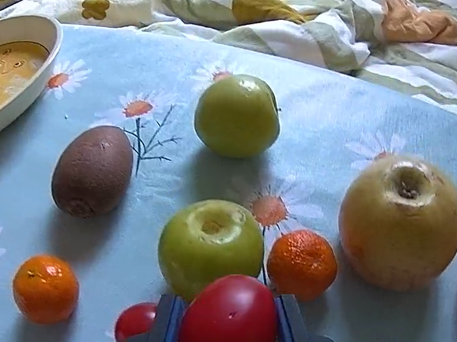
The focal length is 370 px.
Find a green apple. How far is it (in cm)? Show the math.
Position in the image: (209, 240)
Edge pixels: (159, 264), (259, 227)
Apparent size = sqrt((259 - 159)^2 + (264 - 227)^2) = 107 px
Physical size: about 4.9 cm
Depth = focal length * physical size / apparent size = 370 * 4.9 / 107 = 16.9 cm
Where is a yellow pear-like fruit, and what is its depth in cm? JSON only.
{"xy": [400, 213], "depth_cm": 16.1}
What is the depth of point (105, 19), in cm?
68.1
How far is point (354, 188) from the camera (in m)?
0.188
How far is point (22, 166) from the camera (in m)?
0.250
